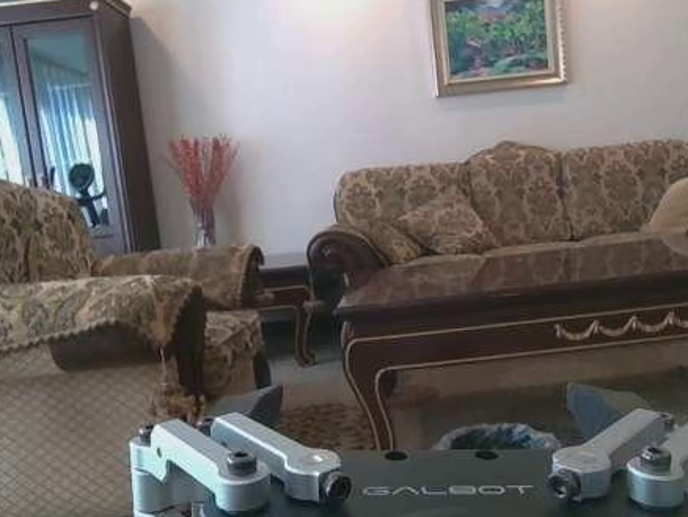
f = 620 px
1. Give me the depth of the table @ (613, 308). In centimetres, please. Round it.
Somewhere near 171 centimetres.
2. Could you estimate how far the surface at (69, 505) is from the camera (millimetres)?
Close to 1646 millimetres.
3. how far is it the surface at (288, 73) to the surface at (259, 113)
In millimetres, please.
The distance is about 300 millimetres.
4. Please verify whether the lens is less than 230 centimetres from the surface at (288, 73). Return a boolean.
false
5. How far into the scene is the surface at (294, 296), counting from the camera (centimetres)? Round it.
305 centimetres, roughly.
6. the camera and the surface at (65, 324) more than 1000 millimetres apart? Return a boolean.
true
